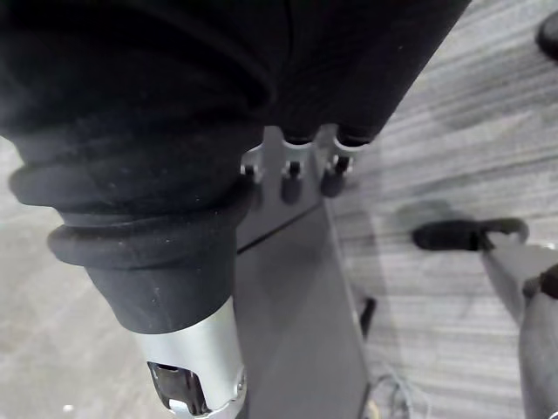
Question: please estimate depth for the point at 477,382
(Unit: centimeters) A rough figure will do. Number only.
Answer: 63

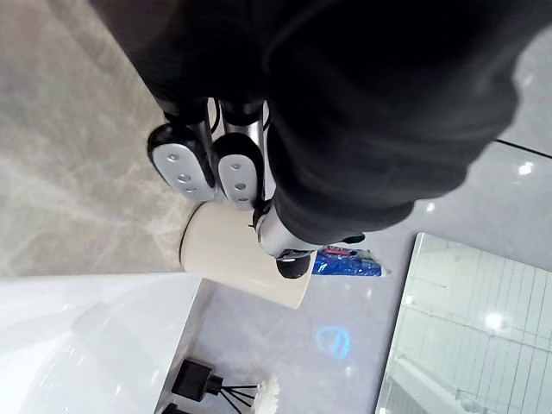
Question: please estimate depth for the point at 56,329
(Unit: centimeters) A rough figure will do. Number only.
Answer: 22

